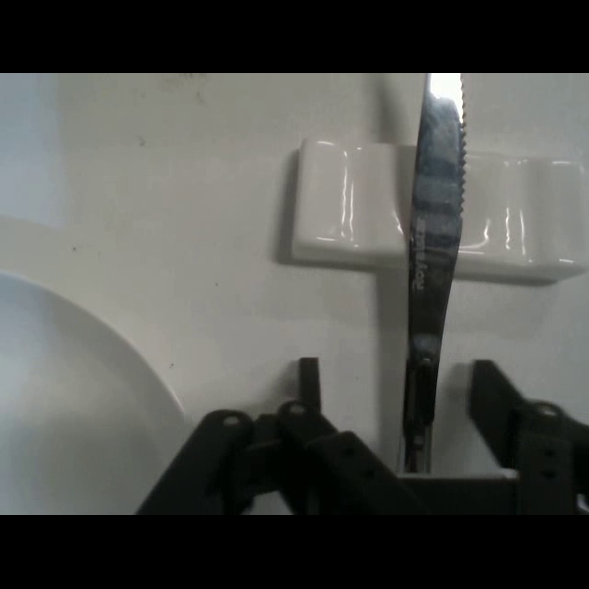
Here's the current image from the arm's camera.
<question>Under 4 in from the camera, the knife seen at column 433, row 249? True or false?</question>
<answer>false</answer>
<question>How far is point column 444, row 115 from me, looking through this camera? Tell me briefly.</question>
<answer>Around 7.2 in.</answer>
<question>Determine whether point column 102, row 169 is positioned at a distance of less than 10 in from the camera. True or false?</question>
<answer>true</answer>
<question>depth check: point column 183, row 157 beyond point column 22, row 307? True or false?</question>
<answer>true</answer>
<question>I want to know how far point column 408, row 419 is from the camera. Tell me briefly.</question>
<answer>7.6 in or so.</answer>
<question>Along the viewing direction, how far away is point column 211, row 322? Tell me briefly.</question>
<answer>Around 7.8 in.</answer>
